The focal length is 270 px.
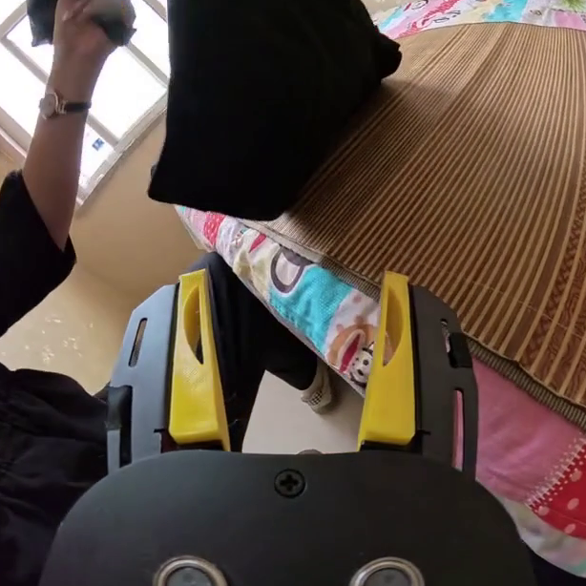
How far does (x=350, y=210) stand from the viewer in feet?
1.014

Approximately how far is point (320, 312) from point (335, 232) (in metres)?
0.095

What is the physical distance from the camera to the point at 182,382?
72 mm

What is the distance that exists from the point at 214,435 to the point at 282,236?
0.329m

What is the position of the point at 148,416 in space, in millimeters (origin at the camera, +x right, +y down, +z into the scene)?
(-40, 34, 63)

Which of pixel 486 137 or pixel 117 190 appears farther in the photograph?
pixel 117 190

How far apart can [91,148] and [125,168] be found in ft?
0.928

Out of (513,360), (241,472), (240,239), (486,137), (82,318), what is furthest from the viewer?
(82,318)

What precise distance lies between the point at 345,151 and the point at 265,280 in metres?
0.234

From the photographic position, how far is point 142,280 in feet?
5.170

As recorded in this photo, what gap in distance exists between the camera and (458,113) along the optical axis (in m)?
0.285

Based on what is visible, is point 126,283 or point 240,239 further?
point 126,283

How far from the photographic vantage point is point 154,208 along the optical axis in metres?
1.425

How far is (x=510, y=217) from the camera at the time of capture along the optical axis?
0.189 metres

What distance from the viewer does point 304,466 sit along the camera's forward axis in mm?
49

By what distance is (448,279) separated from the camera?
205mm

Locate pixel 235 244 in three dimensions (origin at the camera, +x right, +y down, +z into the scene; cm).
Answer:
(-10.1, -8.4, 45.7)

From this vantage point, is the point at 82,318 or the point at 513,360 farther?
the point at 82,318

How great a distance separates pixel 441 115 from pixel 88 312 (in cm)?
161.7

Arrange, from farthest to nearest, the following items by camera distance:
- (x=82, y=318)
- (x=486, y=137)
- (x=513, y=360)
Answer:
(x=82, y=318)
(x=486, y=137)
(x=513, y=360)

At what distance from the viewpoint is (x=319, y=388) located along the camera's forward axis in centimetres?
86.9

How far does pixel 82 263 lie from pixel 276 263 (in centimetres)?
160.9

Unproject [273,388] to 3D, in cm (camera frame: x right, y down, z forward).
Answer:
(-8.4, 41.6, 112.5)
